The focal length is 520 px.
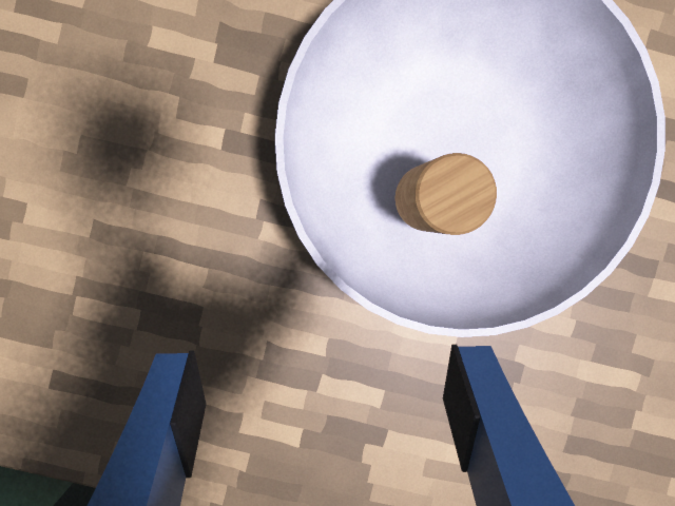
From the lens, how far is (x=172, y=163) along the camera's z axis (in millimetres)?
234

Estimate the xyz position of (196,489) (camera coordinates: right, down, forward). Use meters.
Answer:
(-0.068, 0.114, 0.246)

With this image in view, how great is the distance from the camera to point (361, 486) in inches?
9.87

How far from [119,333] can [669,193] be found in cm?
26.5

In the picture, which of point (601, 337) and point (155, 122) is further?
point (601, 337)

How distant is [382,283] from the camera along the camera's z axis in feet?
0.728

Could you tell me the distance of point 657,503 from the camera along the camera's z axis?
10.28 inches

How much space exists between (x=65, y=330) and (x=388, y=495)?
0.566 ft

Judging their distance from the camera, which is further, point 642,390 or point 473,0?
point 642,390

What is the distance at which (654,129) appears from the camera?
0.205 meters

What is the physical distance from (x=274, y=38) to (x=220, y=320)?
0.132 metres

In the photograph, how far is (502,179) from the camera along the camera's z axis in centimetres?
24.0

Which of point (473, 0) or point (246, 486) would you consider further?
point (246, 486)

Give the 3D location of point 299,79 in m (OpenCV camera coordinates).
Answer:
(-0.015, -0.068, 0.201)

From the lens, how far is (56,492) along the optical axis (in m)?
1.079

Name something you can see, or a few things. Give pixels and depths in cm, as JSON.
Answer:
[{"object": "bowl", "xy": [494, 103], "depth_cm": 23.7}, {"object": "cylinder", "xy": [447, 195], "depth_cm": 19.3}]

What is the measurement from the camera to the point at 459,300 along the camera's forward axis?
0.225m

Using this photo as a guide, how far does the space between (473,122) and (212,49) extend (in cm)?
12.2
